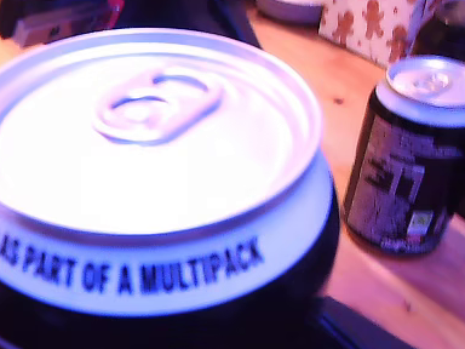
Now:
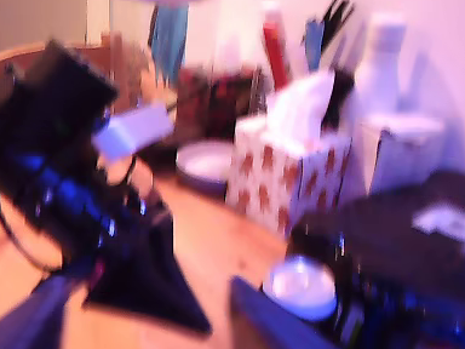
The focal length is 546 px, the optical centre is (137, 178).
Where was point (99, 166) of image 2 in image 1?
out of view
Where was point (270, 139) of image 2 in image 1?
out of view
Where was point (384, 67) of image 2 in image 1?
out of view
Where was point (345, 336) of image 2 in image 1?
out of view
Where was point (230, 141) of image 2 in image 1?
out of view
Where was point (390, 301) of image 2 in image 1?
out of view
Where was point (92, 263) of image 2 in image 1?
out of view
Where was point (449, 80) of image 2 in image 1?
out of view
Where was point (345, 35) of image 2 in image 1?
out of view
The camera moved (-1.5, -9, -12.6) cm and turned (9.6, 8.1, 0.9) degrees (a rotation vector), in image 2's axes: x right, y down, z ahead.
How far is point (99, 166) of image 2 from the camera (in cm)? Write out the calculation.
In image 1: out of view, so can't triangulate
Estimated depth ≈ 39.6 cm
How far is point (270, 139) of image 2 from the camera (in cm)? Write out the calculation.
In image 1: out of view, so can't triangulate
Estimated depth ≈ 68.1 cm
